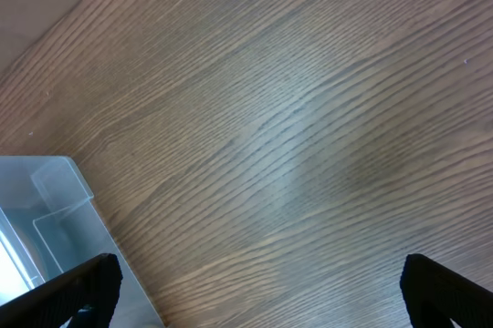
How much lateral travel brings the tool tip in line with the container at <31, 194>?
Left 27.1 centimetres.
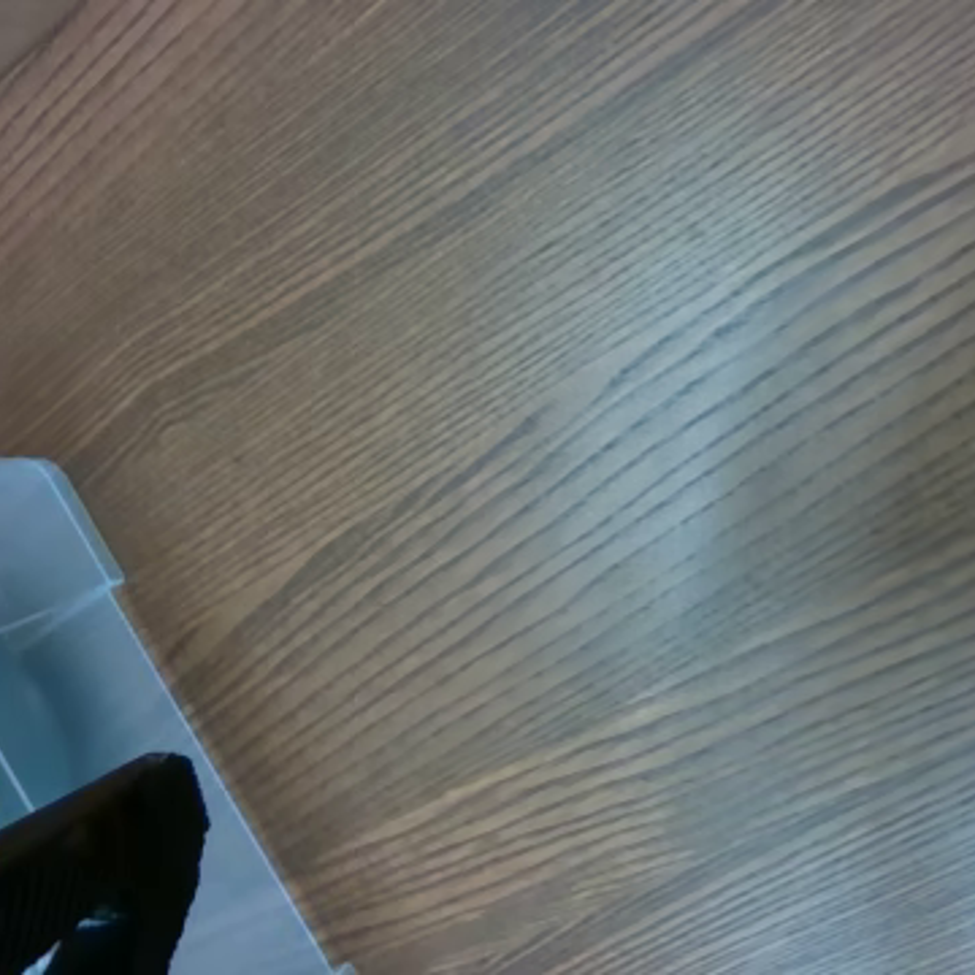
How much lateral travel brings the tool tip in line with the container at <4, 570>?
Left 28.6 centimetres.
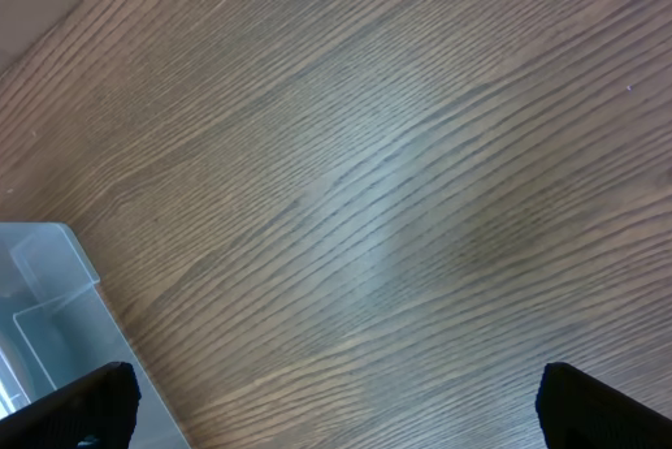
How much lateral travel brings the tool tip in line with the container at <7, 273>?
Left 26.7 centimetres.
